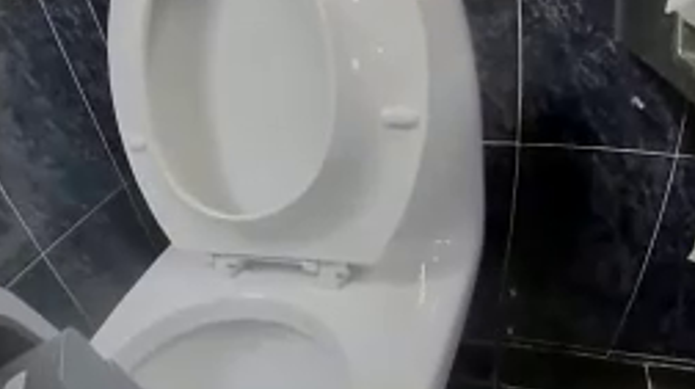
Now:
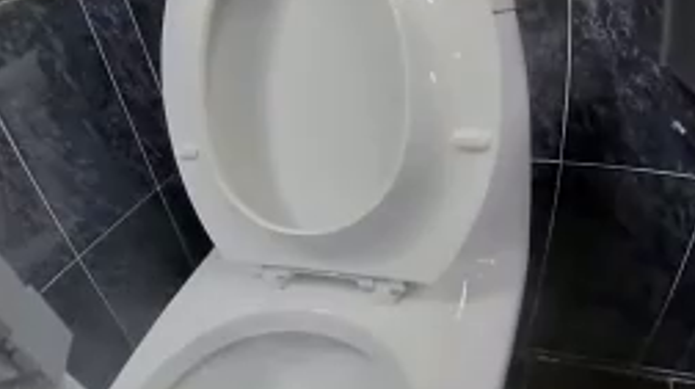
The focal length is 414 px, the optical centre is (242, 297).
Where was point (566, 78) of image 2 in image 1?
[518, 58]
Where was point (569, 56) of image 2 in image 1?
[519, 36]
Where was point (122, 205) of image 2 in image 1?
[88, 202]
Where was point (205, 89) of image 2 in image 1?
[147, 83]
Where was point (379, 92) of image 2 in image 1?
[312, 77]
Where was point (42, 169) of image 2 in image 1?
[6, 168]
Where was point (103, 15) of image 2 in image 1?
[65, 16]
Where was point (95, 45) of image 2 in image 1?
[57, 46]
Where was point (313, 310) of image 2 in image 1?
[261, 297]
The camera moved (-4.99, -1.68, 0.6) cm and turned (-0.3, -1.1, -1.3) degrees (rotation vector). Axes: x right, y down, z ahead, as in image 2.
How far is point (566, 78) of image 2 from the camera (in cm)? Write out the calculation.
In image 1: (518, 58)
Lens distortion: too large to triangulate
Estimated depth ≈ 42.6 cm
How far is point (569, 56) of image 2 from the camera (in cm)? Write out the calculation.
In image 1: (519, 36)
Lens distortion: too large to triangulate
Estimated depth ≈ 40.7 cm
